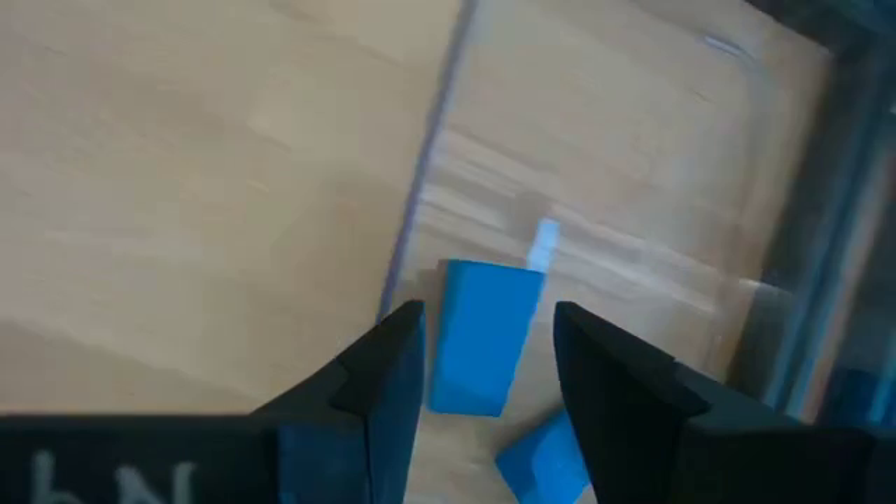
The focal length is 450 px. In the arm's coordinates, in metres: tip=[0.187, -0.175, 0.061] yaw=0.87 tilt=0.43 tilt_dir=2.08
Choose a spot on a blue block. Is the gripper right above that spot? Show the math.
Blue block: pixel (490, 300)
Spot straight below the gripper: (458, 312)
Error right in the picture ≈ 0.011 m
Error up in the picture ≈ 0.004 m
Picture right, in the arm's axes = (cos(yaw), sin(yaw)) = (cos(0.87), sin(0.87)) = (0.645, 0.764)
Picture up, in the arm's axes = (-sin(yaw), cos(yaw)) = (-0.764, 0.645)
Move = error right × picture right + error up × picture up = 0.011 × (0.645, 0.764) + 0.004 × (-0.764, 0.645) = (0.004, 0.011) m
Goal = tip + move = (0.187, -0.175) + (0.004, 0.011) = (0.191, -0.164) m
Length of the move = √(0.004² + 0.011²) = 0.012 m
Lined up (within 0.02 m)? 0.012 < 0.02, so yes
